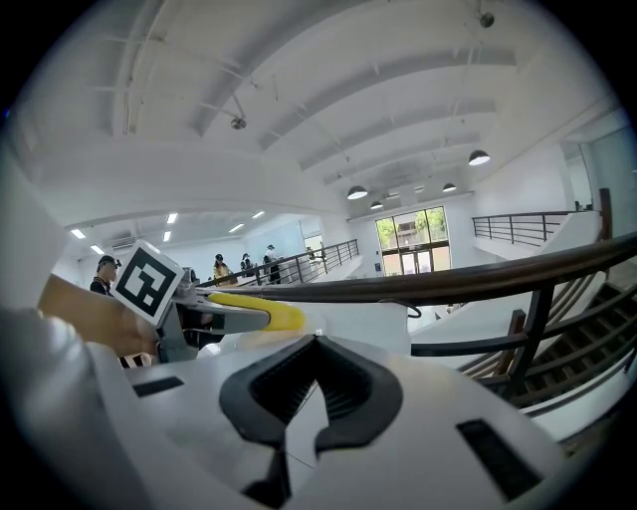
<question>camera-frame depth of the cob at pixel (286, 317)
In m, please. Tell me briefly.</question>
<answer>The cob at pixel (286, 317) sits 0.2 m from the camera.</answer>
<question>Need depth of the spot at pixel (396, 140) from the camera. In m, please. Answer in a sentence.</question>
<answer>The distance from the camera to the spot at pixel (396, 140) is 3.3 m.</answer>
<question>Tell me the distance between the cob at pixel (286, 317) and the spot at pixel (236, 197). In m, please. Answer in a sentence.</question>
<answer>The straight-line distance between the cob at pixel (286, 317) and the spot at pixel (236, 197) is 3.0 m.</answer>
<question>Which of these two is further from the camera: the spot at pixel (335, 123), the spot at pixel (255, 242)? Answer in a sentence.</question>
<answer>Of the spot at pixel (335, 123) and the spot at pixel (255, 242), the camera is farther from the spot at pixel (255, 242).</answer>
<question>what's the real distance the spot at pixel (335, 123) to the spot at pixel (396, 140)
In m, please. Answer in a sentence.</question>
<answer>Going straight from the spot at pixel (335, 123) to the spot at pixel (396, 140) covers 1.9 m.</answer>
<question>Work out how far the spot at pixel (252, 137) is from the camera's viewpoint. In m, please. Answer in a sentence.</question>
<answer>Looking through the camera, the spot at pixel (252, 137) is about 2.6 m away.</answer>
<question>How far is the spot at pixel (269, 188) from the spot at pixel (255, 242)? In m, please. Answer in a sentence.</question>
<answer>The direct distance between the spot at pixel (269, 188) and the spot at pixel (255, 242) works out to 3.1 m.</answer>
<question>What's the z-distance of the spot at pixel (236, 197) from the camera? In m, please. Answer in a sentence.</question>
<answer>The spot at pixel (236, 197) lies at roughly 2.5 m from the camera.</answer>
